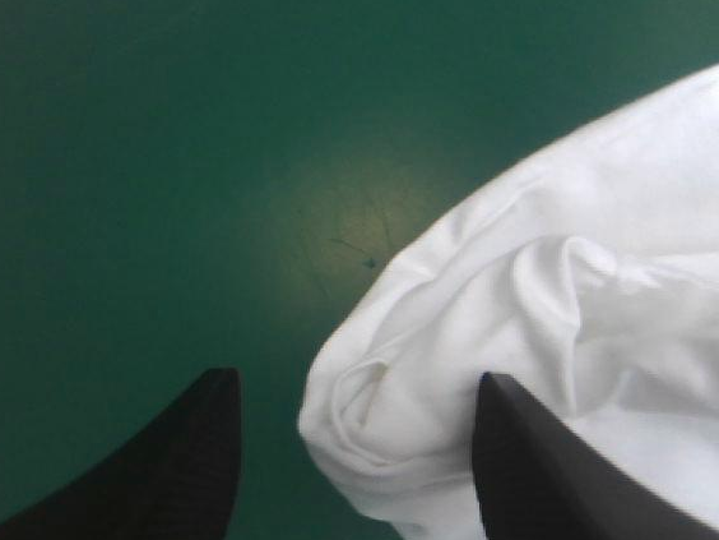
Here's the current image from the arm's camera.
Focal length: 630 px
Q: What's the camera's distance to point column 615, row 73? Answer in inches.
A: Approx. 7.7 inches.
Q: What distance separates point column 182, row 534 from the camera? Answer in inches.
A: Approx. 3.5 inches.
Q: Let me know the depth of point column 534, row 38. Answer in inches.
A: Approx. 8.0 inches.
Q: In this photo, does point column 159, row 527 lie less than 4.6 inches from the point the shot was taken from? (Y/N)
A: Y.
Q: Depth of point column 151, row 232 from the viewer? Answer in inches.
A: Approx. 9.0 inches.
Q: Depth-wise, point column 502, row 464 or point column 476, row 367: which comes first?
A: Point column 502, row 464.
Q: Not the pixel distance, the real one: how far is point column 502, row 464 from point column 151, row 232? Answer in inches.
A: Approx. 6.5 inches.
